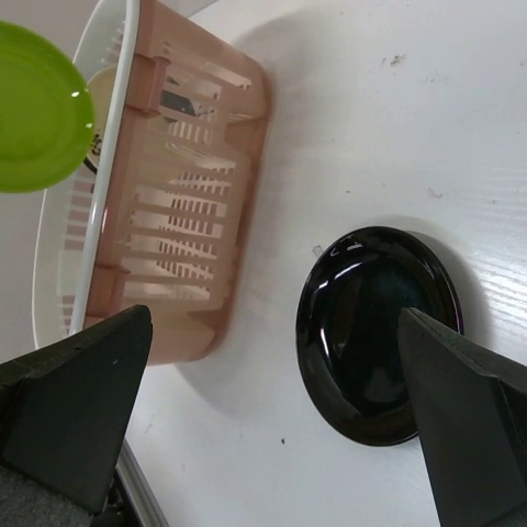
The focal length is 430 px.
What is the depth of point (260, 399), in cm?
41.8
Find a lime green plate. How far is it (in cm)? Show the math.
Location: (0, 79)
Endpoints: (11, 24), (11, 191)
Apparent span = 191 - 24 = 167 px
Physical span: about 14.8 cm
Depth = focal length * physical span / apparent span = 430 * 14.8 / 167 = 38.1 cm
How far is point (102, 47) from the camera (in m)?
0.533
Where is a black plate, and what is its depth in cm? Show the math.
Location: (379, 271)
Endpoints: (331, 424), (415, 238)
Apparent span = sqrt((415 - 331)^2 + (424 - 238)^2) = 204 px
Physical span: about 14.7 cm
Depth = focal length * physical span / apparent span = 430 * 14.7 / 204 = 31.0 cm
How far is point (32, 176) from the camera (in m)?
0.419
